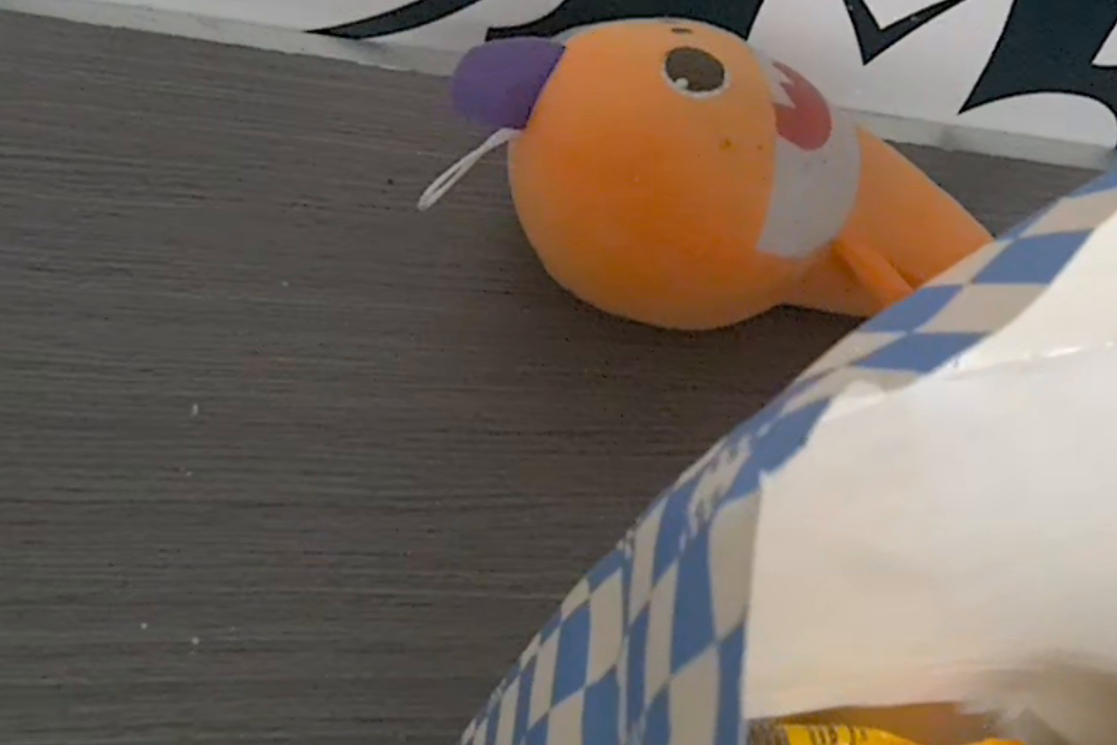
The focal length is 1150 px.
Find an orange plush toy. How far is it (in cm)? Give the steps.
Position in the image: (716, 199)
Endpoints: (625, 317), (777, 64)
Span in the image = √((777 - 625)² + (317 - 64)²) = 295 px
True span ≈ 9.7 cm
Depth = focal length · true span / span in the image = 1150 · 9.7 / 295 = 37.8 cm
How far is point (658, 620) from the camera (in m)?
0.121
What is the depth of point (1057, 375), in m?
0.195
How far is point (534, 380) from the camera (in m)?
0.419
